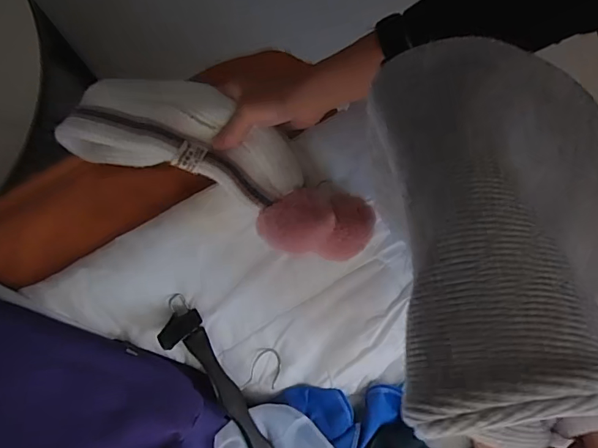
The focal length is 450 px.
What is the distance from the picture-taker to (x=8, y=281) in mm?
506

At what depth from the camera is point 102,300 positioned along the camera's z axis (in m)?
0.503

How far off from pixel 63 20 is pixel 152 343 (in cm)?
91.7

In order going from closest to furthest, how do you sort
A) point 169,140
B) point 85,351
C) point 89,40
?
1. point 169,140
2. point 85,351
3. point 89,40

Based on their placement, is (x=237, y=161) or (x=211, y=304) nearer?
(x=237, y=161)

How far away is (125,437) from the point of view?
0.500 m

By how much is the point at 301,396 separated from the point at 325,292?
0.490 feet

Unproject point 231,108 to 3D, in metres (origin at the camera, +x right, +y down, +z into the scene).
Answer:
(-0.068, -0.115, 0.450)

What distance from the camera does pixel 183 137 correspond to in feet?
1.483

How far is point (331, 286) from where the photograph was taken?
1.925 feet

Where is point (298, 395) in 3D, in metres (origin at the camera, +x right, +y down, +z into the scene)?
(-0.001, 0.232, 0.608)

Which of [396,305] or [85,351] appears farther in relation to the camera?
[396,305]

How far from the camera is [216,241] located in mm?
517

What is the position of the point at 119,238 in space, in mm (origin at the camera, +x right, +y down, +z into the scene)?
(-200, 16, 503)

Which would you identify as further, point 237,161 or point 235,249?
point 235,249

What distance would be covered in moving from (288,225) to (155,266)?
0.171m

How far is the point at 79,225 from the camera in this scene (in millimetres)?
520

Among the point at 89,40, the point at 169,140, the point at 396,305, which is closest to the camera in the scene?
the point at 169,140

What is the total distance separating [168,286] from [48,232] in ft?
0.487

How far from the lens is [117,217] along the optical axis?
0.521 meters

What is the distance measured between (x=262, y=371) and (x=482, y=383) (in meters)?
0.511

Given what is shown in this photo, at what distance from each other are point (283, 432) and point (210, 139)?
0.376 meters

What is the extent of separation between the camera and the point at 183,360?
555 mm
